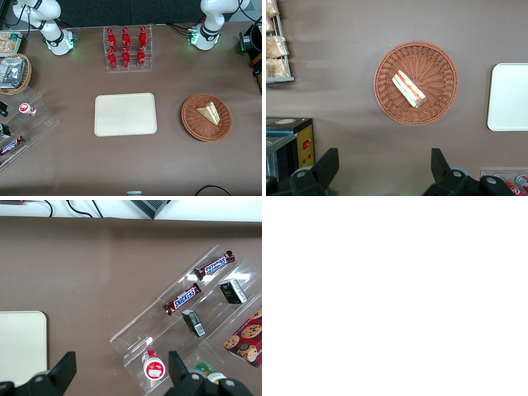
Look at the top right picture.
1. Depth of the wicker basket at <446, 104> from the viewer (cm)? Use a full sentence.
Looking through the camera, the wicker basket at <446, 104> is about 57.1 cm away.
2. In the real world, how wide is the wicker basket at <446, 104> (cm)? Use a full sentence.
The width of the wicker basket at <446, 104> is 29.3 cm.
